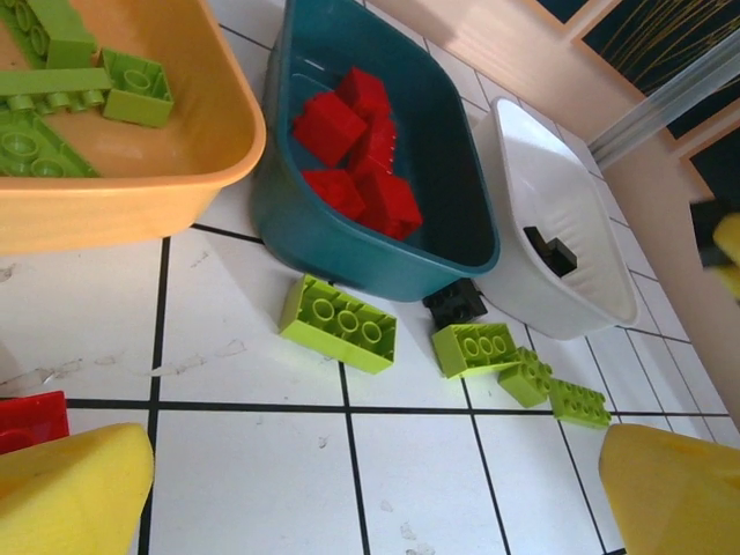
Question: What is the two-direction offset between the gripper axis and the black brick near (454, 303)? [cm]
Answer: In the gripper frame, pointing the fingers straight at the black brick near (454, 303) calls for a shift of 5.7 cm to the right and 8.3 cm down.

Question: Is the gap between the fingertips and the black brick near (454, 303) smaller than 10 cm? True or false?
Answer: False

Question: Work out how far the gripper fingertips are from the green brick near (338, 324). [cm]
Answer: Around 15.7 cm to the green brick near (338, 324).

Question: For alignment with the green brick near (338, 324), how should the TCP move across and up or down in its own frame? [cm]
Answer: Move the gripper 1.8 cm to the left and 6.0 cm down.

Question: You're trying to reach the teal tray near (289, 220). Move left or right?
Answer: Looks like left.

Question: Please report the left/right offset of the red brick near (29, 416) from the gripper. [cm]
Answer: Close to 11.4 cm to the left.

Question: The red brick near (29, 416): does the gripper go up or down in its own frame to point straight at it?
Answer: In the end effector's frame, the vertical direction toward the red brick near (29, 416) is down.

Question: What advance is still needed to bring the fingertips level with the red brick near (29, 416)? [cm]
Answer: About 4.5 cm along the axis.

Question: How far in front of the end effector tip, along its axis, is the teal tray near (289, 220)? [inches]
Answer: Estimated 6.3 in.

